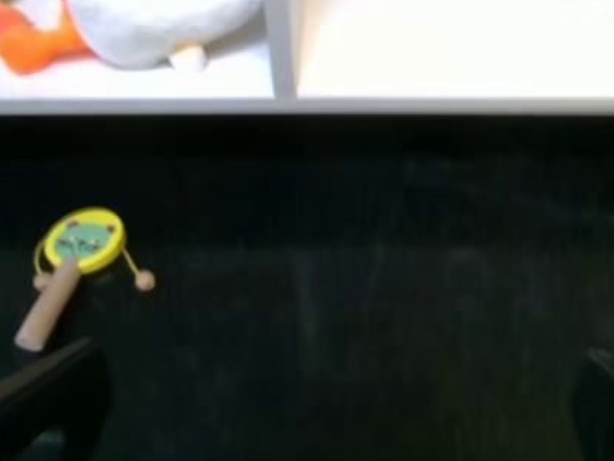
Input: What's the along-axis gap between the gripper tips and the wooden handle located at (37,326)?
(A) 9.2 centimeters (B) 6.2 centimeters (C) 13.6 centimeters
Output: (C) 13.6 centimeters
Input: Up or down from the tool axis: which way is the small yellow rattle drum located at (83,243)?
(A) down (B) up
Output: (A) down
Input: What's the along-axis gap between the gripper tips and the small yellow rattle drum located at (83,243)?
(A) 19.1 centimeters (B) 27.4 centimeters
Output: (A) 19.1 centimeters
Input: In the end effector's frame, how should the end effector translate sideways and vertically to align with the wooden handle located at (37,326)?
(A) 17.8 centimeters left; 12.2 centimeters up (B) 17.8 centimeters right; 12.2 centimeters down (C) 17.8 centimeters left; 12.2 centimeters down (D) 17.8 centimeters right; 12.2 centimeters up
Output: (C) 17.8 centimeters left; 12.2 centimeters down
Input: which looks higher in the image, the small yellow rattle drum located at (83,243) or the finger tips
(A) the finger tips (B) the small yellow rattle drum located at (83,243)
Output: (B) the small yellow rattle drum located at (83,243)
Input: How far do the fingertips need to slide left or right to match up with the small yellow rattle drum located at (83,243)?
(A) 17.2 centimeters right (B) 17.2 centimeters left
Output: (B) 17.2 centimeters left
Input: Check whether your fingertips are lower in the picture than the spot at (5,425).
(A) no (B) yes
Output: (A) no
